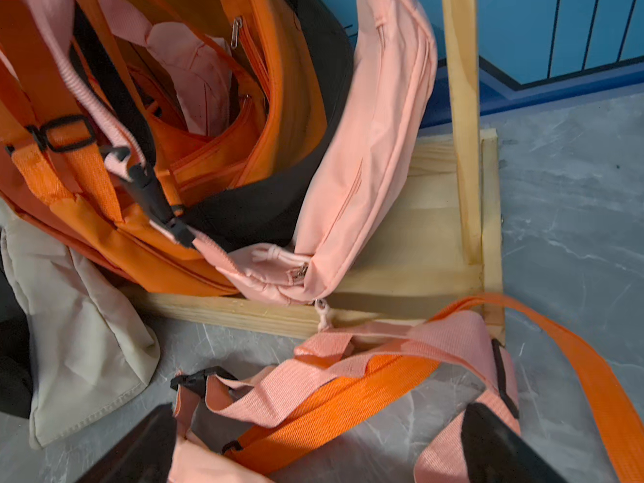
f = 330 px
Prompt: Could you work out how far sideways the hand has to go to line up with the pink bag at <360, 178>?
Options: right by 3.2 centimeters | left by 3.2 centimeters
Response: right by 3.2 centimeters

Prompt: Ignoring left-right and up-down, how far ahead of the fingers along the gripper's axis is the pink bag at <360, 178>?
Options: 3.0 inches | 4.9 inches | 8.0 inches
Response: 8.0 inches

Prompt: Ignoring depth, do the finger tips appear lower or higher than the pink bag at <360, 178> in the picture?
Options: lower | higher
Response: lower

